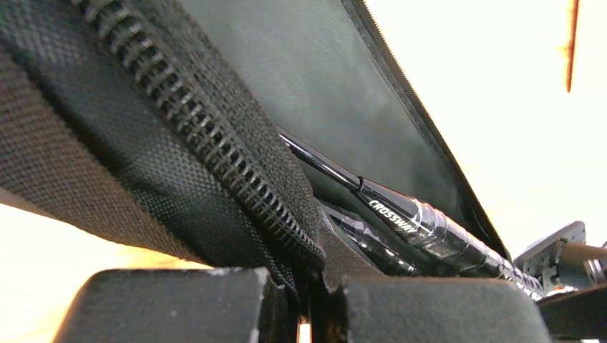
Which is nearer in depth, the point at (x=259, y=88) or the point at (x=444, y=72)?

That's the point at (x=259, y=88).

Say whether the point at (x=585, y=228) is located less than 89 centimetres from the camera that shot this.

Yes.

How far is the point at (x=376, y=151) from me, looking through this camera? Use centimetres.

25.6 centimetres, roughly.

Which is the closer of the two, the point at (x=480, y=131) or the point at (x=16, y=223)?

The point at (x=16, y=223), by the look of it.

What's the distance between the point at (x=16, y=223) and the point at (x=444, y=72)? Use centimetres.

It comes to 34.6 centimetres.

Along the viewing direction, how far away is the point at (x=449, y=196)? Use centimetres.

Close to 30.8 centimetres.

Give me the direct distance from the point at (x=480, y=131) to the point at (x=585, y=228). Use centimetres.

approx 32.0 centimetres

